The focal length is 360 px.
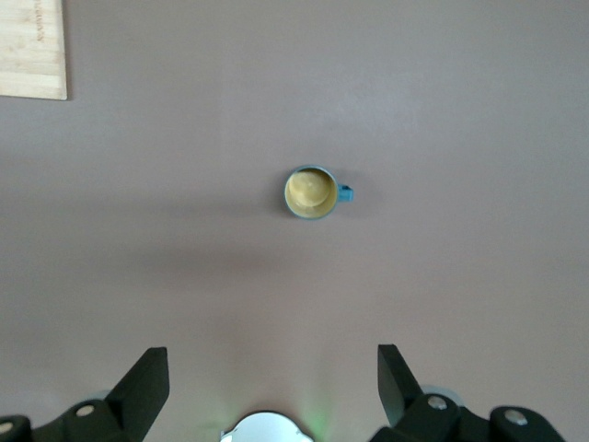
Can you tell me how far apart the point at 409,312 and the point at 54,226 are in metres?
0.675

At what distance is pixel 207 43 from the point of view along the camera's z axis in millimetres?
575

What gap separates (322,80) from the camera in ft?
1.914

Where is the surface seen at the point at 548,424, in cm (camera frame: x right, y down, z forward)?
(6.7, 5.4, 9.4)

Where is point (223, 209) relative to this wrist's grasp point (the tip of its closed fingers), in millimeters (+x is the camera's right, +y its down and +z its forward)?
(-120, -83, 470)

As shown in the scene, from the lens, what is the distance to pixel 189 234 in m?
0.646

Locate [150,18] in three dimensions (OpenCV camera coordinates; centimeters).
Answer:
(-23.6, -32.8, 56.8)

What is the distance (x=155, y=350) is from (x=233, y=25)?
1.842 feet

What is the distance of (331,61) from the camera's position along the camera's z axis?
1.892 feet

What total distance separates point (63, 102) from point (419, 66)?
1.961 feet

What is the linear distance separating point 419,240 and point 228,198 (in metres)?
0.348

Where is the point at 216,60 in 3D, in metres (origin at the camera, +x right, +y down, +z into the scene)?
(-0.131, -0.265, 0.580)

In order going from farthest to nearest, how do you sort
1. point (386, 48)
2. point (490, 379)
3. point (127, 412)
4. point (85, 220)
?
1. point (490, 379)
2. point (85, 220)
3. point (386, 48)
4. point (127, 412)

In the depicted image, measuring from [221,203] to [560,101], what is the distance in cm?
59.3

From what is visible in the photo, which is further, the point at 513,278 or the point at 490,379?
the point at 490,379

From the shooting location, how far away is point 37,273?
66.8 centimetres

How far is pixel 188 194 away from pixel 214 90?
183 millimetres

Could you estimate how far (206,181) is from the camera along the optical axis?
624 mm

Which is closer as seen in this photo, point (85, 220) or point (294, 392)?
point (85, 220)

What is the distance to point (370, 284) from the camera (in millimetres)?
659

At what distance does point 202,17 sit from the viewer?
0.567 m

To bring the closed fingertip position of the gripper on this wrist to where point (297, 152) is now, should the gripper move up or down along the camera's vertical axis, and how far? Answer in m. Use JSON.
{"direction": "up", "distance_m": 0.179}

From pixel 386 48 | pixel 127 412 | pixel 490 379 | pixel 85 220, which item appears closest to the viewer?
pixel 127 412

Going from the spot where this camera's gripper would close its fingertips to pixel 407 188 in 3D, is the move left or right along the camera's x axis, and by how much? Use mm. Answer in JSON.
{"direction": "right", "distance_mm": 203}

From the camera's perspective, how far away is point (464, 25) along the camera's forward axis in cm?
56.0

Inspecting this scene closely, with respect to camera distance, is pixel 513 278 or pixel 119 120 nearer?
pixel 119 120

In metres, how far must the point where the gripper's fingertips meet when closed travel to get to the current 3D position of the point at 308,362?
0.575
